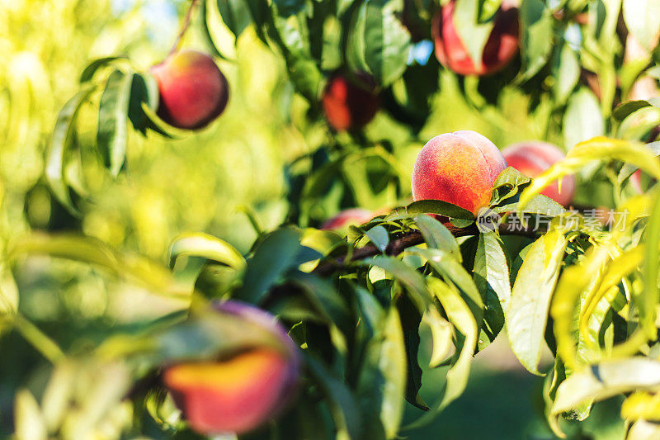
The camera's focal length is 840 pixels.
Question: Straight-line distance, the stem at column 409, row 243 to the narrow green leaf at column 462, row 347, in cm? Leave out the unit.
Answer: 10.2

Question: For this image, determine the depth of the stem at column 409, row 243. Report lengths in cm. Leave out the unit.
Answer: 64.6

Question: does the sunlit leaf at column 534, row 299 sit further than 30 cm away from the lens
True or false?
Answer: True.

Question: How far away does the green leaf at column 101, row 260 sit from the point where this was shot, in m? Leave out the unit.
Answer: 0.483

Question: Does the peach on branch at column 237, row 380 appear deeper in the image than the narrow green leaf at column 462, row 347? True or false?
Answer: False.

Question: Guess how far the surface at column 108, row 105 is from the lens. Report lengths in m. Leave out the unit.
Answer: 0.840

